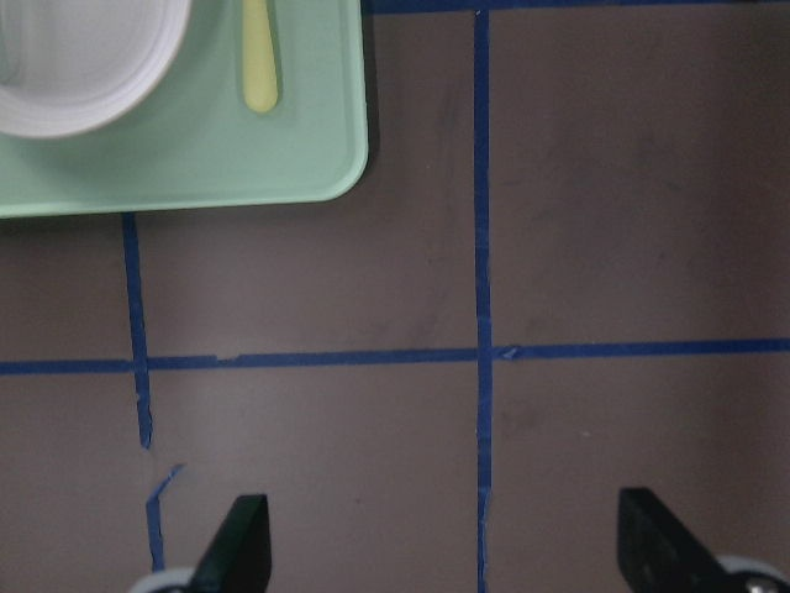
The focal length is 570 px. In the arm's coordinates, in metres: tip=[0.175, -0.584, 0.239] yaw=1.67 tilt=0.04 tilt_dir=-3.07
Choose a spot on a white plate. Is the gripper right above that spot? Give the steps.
White plate: at (87, 58)
Spot straight below the gripper: (417, 358)
Error right in the image ~ -0.213 m
Error up in the image ~ 0.208 m
Image right, in the arm's axes = (cos(yaw), sin(yaw)) = (cos(1.67), sin(1.67)) = (-0.099, 0.995)
Image up, in the arm's axes = (-sin(yaw), cos(yaw)) = (-0.995, -0.099)
Move = error right * image right + error up * image up = -0.213 * (-0.099, 0.995) + 0.208 * (-0.995, -0.099) = (-0.186, -0.233) m
New position = tip + move = (0.175, -0.584) + (-0.186, -0.233) = (-0.011, -0.817) m
Length of the move = sqrt((-0.186)**2 + (-0.233)**2) = 0.298 m
Lined up (within 0.02 m)? 0.298 >= 0.02, so no
